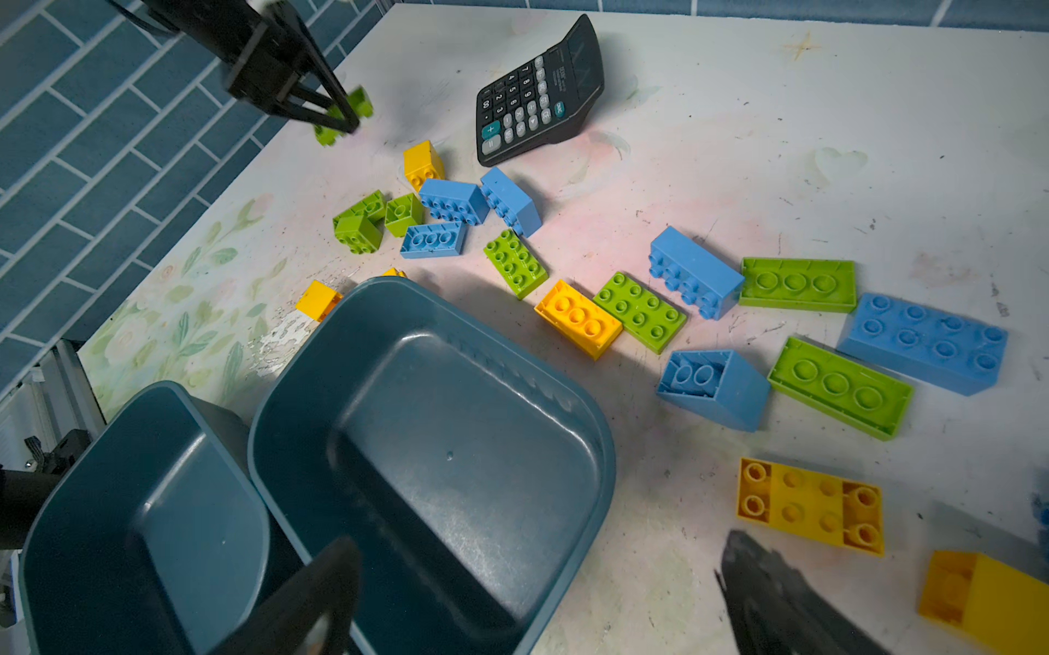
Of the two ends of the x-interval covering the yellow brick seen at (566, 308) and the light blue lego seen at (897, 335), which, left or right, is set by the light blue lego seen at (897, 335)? right
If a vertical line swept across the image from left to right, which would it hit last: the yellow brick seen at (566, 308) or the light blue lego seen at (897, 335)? the light blue lego
